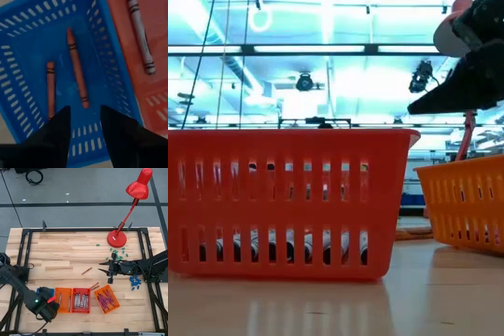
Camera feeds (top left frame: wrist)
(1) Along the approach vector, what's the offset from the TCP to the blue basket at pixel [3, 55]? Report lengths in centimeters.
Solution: About 6.3cm
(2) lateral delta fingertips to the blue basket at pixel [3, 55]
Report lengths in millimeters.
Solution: 84mm to the left
